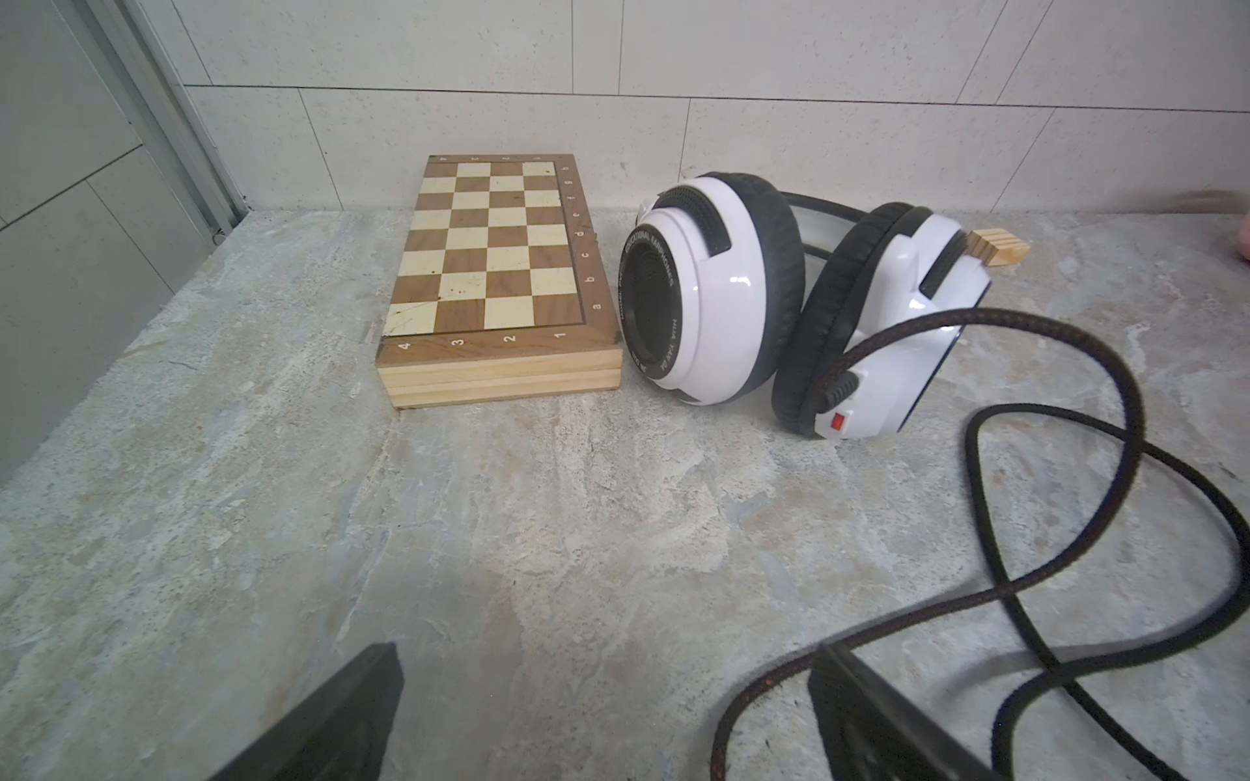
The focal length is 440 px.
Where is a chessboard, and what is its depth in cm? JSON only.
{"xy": [501, 315], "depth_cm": 23.2}
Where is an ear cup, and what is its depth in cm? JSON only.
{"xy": [844, 280], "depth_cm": 17.4}
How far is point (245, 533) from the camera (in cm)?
18.5
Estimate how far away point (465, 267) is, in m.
0.26
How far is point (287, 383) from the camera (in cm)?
23.9
